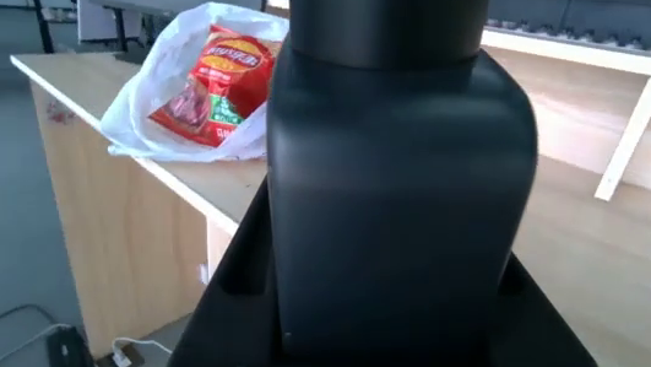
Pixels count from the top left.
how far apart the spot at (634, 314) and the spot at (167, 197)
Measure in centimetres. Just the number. 122.9
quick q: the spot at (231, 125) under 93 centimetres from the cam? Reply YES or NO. YES
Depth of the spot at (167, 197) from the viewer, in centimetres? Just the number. 129.0
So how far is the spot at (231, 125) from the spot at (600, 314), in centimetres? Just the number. 44.3
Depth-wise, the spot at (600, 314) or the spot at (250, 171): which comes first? spot at (600, 314)
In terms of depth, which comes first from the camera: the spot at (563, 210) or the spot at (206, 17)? spot at (563, 210)
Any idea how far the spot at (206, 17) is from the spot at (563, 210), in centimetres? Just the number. 58.0
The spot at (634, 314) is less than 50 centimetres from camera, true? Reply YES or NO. YES
